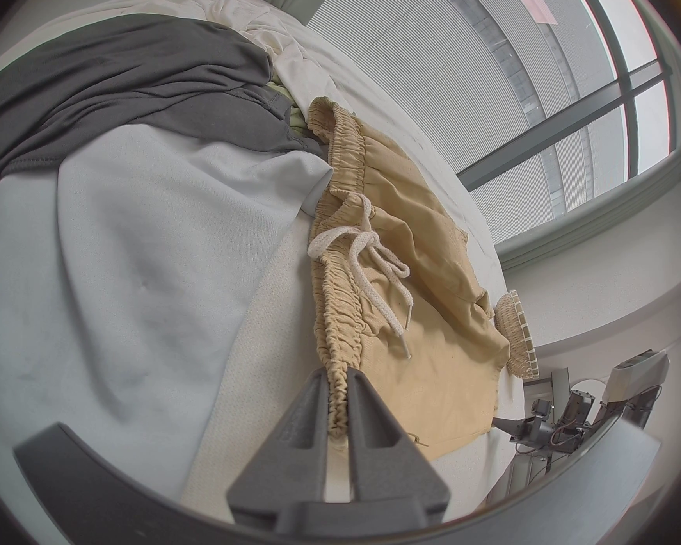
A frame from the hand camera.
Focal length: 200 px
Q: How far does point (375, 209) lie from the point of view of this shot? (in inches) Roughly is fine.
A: 6 inches
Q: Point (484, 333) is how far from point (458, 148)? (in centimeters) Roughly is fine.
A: 134 centimeters
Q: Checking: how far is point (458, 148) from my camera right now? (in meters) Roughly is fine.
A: 1.07 meters
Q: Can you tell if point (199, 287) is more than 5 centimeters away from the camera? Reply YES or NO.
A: YES
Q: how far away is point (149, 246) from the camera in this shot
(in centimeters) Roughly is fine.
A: 6 centimeters
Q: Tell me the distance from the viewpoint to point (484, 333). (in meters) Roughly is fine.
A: 0.25 meters
